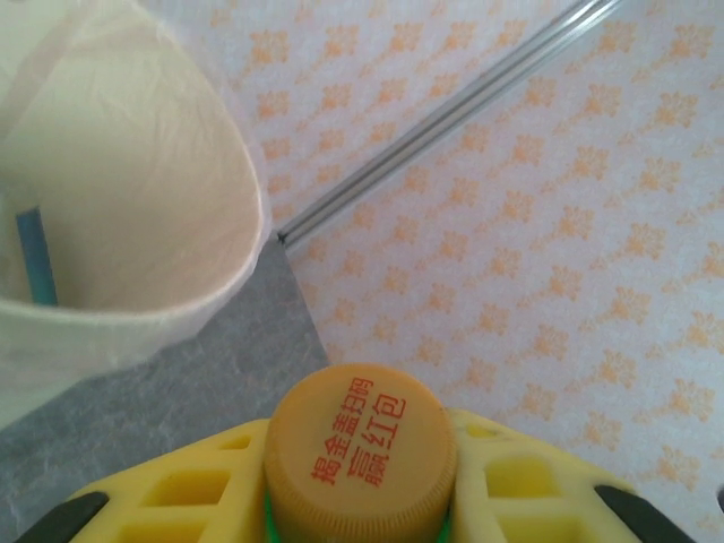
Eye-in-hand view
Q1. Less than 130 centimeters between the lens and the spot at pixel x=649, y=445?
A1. yes

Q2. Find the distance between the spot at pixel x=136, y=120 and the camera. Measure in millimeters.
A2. Approximately 338 millimeters.

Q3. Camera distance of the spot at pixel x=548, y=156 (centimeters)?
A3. Depth: 70.0 centimeters.

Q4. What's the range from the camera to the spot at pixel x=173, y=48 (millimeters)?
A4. That's 311 millimeters.

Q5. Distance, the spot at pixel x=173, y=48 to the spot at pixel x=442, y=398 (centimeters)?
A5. approx 64.6 centimeters

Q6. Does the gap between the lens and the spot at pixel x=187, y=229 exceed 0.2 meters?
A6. yes

